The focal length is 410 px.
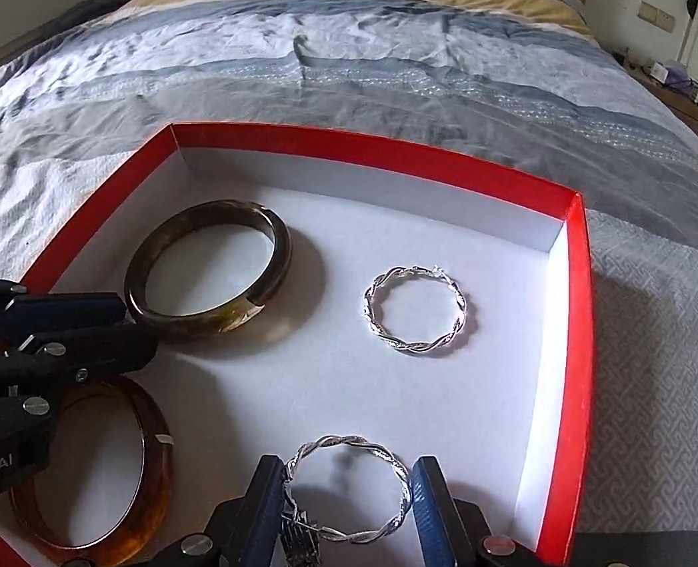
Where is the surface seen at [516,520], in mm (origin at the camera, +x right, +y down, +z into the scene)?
(53, 71, 103)

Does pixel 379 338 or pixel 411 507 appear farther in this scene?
pixel 379 338

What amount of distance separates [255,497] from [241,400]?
0.053 m

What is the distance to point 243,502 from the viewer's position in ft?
0.272

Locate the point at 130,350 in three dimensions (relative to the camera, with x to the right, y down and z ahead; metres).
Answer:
(-0.076, 0.021, 0.128)

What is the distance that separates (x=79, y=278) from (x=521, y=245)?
20.2 centimetres

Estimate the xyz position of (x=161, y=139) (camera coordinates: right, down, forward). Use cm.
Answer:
(-9.7, -8.0, 19.2)

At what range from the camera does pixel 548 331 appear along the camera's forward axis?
14.6 centimetres

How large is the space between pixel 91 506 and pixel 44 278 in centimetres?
9.6

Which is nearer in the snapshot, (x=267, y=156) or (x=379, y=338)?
(x=379, y=338)

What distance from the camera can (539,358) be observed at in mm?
142

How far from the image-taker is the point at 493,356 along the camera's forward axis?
0.144 metres

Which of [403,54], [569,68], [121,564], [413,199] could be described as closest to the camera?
[121,564]

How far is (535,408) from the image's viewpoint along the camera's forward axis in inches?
5.06

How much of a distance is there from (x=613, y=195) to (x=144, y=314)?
27.7 centimetres

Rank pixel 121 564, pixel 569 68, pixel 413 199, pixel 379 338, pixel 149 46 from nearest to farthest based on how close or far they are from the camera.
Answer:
1. pixel 121 564
2. pixel 379 338
3. pixel 413 199
4. pixel 569 68
5. pixel 149 46

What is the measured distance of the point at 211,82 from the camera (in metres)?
0.362

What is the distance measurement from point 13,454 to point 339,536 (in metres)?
0.093

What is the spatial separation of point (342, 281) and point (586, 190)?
0.568ft

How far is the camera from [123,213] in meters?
0.179

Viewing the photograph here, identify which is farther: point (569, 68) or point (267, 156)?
point (569, 68)

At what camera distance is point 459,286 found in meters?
0.165

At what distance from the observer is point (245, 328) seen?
0.505 feet
